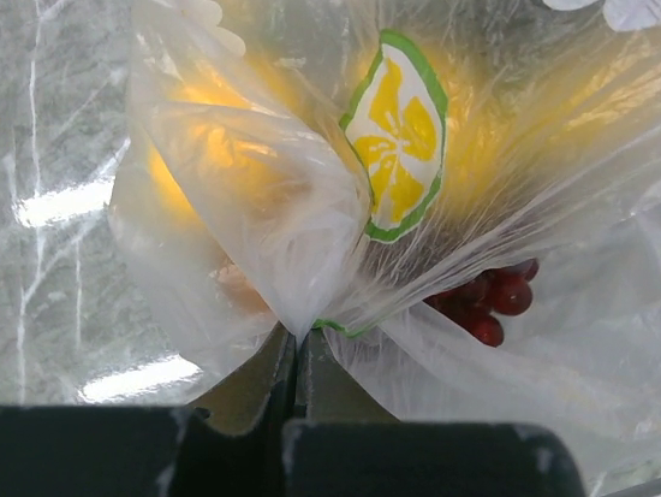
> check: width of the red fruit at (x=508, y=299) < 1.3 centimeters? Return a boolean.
False
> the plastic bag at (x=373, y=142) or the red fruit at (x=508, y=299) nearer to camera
plastic bag
